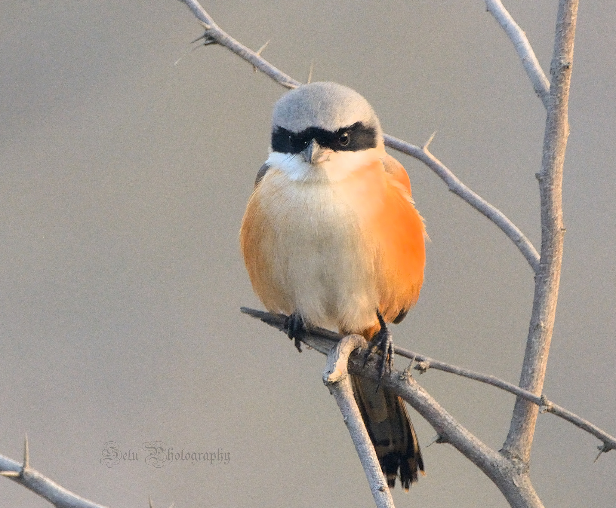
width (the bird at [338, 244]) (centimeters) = 7.7
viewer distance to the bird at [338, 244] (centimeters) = 40.9
